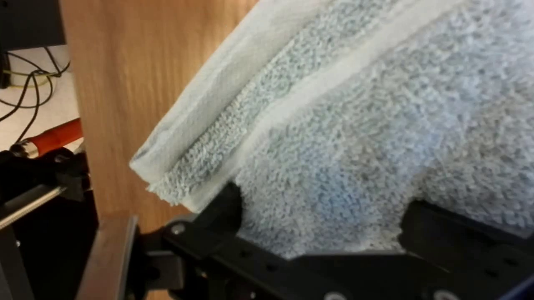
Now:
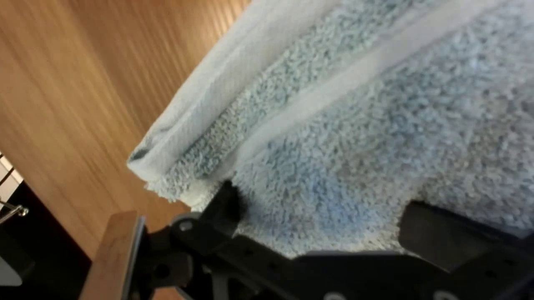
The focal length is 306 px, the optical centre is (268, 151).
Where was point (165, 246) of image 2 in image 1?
on the gripper
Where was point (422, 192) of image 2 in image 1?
moved
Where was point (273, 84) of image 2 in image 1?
moved
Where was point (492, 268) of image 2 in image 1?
on the gripper
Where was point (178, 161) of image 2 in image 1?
moved
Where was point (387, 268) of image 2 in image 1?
on the gripper
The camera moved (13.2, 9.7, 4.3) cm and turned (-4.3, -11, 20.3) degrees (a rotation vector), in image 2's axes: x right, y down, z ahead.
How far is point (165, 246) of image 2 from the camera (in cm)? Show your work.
Same point in image 1: it moves with the camera, so can't triangulate
Depth by eye: about 9.9 cm
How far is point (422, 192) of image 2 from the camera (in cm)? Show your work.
Same point in image 1: it moved, so can't triangulate
Depth by eye: about 12.6 cm
